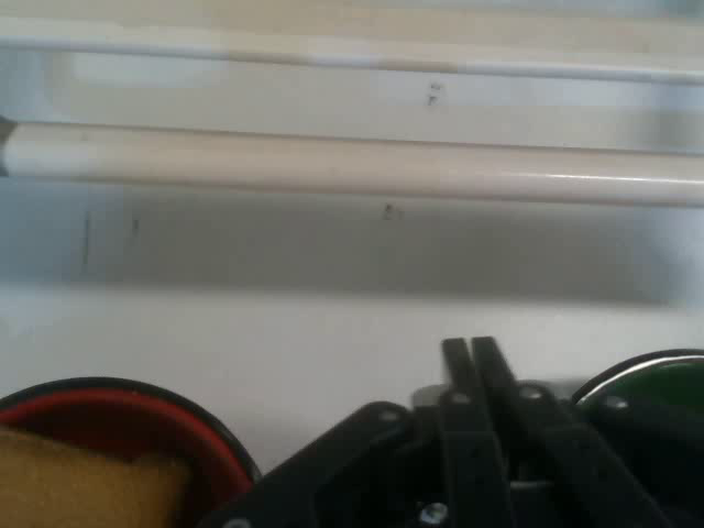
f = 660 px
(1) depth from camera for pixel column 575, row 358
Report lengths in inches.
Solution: Looks like 13.3 inches.
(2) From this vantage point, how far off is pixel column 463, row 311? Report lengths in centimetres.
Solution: It's roughly 33.8 centimetres from the lens.
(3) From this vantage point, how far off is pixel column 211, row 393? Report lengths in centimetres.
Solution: Looks like 32.2 centimetres.
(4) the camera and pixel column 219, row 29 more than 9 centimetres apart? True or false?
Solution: true
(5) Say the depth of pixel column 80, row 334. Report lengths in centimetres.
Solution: Roughly 32.1 centimetres from the viewpoint.
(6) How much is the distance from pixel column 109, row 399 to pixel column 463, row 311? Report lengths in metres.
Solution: Roughly 0.171 metres in a straight line.
